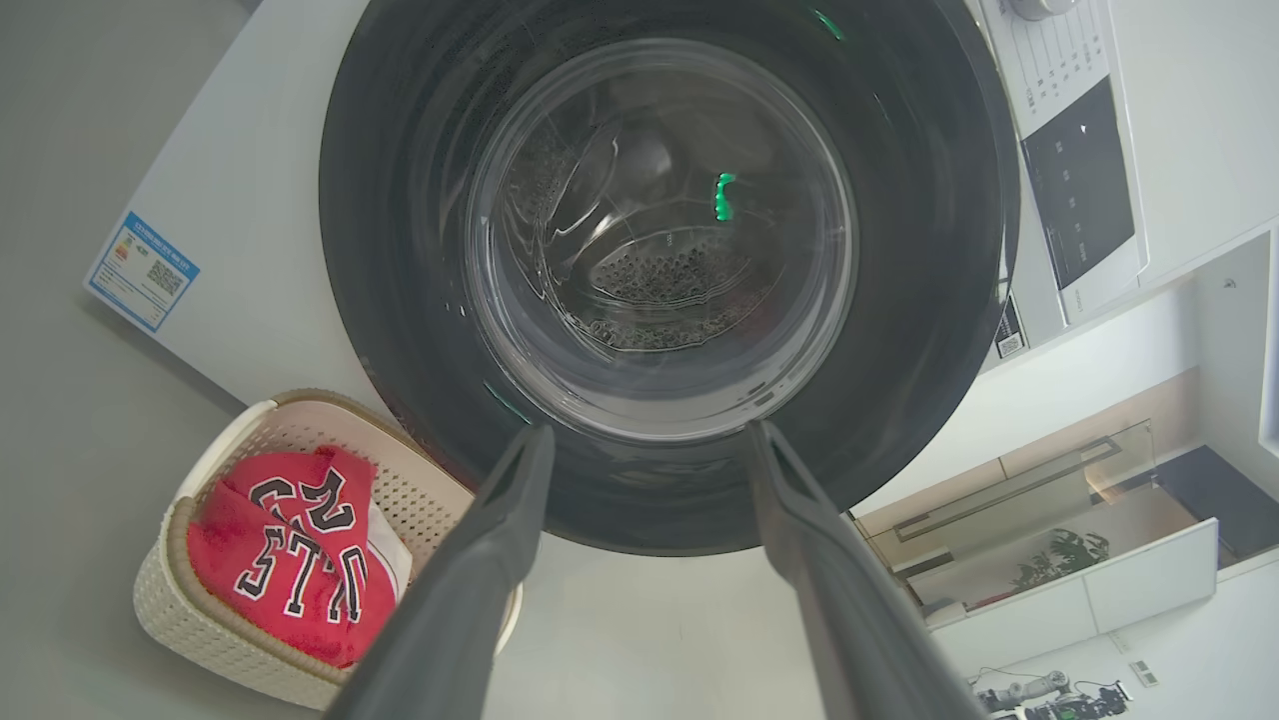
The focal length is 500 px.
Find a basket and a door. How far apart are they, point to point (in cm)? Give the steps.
Basket: pixel (179, 610), depth ~ 27.6 cm
Door: pixel (401, 251), depth ~ 35.7 cm
Gap across the image ~ 24.4 cm
Depth gap = 35.7 - 27.6 = 8.1 cm
Straight-line distance = sqrt(gap across the image**2 + depth gap**2) = sqrt(24.4**2 + 8.1**2) = 25.7 cm
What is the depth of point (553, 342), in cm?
44.6
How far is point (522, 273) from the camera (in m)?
0.416
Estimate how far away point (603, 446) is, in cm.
42.7
